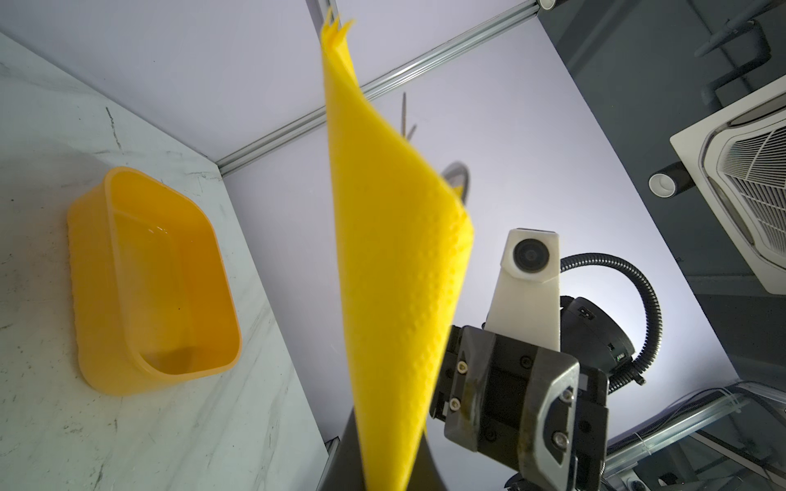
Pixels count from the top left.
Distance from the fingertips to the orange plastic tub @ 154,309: 40cm.
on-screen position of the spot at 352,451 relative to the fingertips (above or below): Below.
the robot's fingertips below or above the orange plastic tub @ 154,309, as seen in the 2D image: Below.
